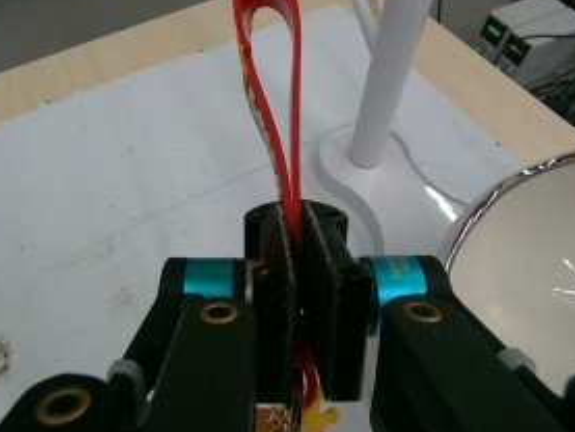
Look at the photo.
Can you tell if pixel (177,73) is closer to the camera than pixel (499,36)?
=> Yes.
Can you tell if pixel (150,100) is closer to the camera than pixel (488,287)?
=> No.
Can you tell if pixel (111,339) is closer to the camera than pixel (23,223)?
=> Yes.
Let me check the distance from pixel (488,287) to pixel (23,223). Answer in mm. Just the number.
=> 269
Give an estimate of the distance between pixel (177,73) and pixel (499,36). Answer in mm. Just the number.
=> 1156
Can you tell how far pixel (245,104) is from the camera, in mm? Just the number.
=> 332
